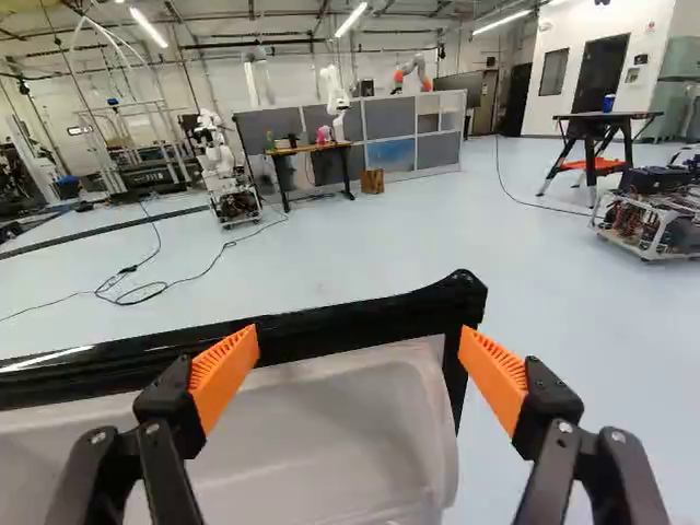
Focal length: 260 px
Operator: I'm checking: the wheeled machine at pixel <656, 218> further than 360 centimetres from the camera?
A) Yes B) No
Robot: B) No
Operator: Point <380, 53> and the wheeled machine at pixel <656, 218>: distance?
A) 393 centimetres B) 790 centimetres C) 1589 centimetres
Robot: B) 790 centimetres
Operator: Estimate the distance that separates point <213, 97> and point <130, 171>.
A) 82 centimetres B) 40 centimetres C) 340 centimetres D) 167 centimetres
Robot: C) 340 centimetres
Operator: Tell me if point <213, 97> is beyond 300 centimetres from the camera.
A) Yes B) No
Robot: A) Yes
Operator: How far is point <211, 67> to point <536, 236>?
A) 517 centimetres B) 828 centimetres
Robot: B) 828 centimetres
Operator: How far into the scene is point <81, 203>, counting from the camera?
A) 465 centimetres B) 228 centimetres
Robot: A) 465 centimetres
